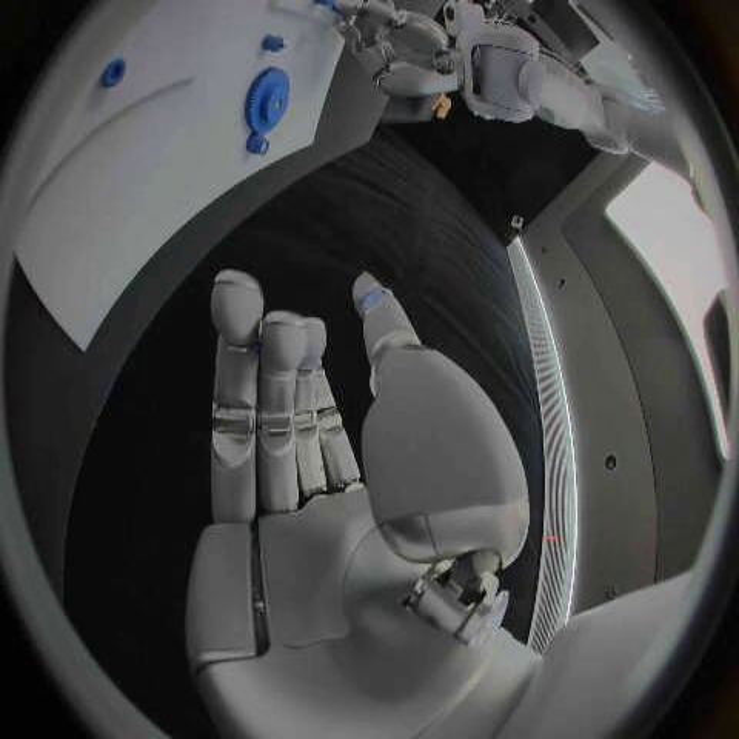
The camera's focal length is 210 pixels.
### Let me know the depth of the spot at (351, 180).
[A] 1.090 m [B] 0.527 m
A

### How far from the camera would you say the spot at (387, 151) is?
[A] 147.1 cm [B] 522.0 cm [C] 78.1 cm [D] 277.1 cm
A

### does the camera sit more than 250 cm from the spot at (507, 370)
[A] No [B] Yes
A

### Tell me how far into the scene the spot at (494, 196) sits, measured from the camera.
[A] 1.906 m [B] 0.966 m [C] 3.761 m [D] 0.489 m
A

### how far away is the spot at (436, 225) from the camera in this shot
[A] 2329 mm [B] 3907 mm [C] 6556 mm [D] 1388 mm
D

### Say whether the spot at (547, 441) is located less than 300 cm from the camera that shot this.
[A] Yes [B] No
A

